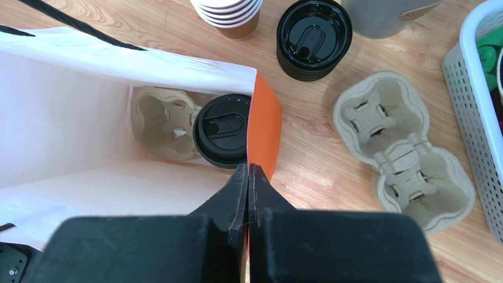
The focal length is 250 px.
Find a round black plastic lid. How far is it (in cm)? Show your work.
Position in the image: (221, 124)
Endpoints: (218, 166), (223, 95)
Span in the image = √((223 - 218)² + (166 - 95)²) = 71 px
Physical span ≈ 7.8 cm
Distance from the camera = focal length · physical span / span in the image = 250 · 7.8 / 71 = 27.5 cm
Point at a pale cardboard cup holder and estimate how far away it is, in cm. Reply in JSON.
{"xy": [423, 189], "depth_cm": 35.4}
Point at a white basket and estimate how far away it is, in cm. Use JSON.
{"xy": [489, 170], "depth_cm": 31.0}
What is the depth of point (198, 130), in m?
0.280
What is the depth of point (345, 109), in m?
0.340
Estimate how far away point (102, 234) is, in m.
0.032
